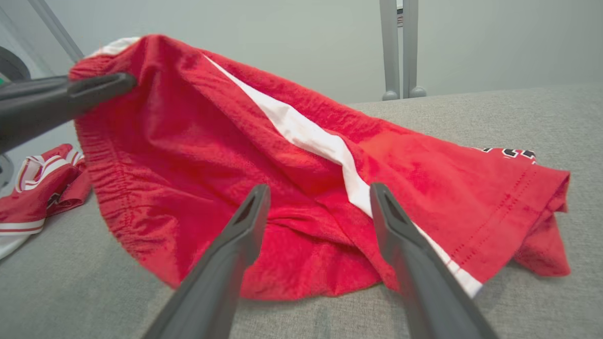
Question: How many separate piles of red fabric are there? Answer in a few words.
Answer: two

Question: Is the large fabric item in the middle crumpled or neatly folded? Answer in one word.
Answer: crumpled

Question: Quick check: how far is the garment at [301, 191] from the surface at [509, 312]? Tell me briefly.
Answer: 14.9 cm

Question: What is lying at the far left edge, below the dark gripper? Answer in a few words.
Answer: red and white cloth

